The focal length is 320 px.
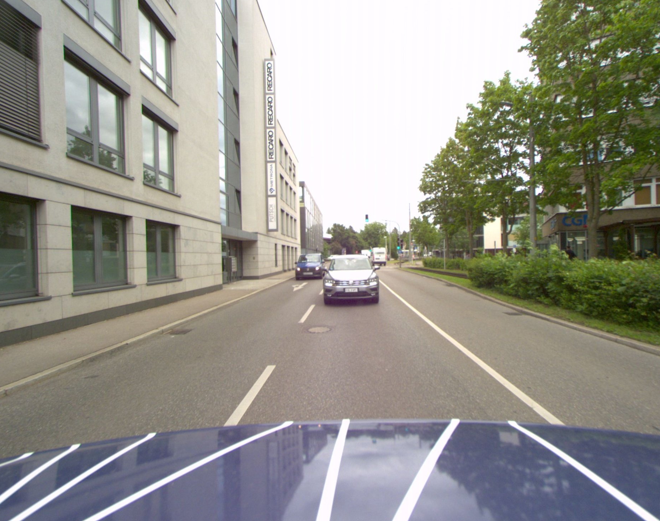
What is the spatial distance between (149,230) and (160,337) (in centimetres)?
438

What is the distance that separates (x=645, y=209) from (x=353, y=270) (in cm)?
2198

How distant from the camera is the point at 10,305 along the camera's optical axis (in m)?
6.43

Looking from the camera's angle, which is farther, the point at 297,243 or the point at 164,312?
the point at 297,243

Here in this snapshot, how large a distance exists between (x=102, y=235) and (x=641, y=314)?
473 inches

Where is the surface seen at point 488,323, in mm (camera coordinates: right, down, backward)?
(4069, 1610, -8095)

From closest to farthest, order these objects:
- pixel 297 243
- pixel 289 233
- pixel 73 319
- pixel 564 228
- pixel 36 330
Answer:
1. pixel 36 330
2. pixel 73 319
3. pixel 564 228
4. pixel 289 233
5. pixel 297 243

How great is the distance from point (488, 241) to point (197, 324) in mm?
56483

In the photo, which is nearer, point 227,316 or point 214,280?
point 227,316

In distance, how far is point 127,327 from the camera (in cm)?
830

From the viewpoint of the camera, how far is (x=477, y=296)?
12.6 metres

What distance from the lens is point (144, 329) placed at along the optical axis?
821cm

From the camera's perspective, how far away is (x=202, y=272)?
14100 millimetres

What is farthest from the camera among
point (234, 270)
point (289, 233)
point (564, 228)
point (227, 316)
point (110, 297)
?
point (289, 233)

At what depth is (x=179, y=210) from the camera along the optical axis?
1229 cm

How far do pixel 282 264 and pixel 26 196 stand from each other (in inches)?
961

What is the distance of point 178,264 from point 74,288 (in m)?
4.37

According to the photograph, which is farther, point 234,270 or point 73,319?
point 234,270

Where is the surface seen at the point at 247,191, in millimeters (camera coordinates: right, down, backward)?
(-5720, -4832, -22999)

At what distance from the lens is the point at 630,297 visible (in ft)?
19.8

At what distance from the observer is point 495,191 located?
20.6m

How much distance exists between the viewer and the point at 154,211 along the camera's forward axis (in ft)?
35.1

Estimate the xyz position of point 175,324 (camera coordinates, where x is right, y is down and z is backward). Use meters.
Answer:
(-4.01, 1.65, -8.67)
